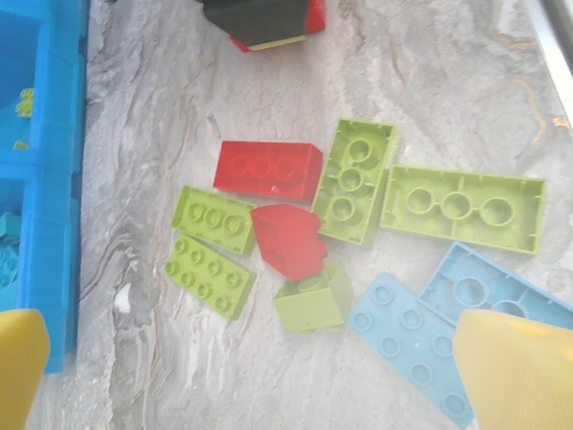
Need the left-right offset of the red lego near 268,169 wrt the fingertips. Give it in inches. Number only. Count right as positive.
0.5

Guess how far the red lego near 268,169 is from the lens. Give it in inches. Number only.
9.6

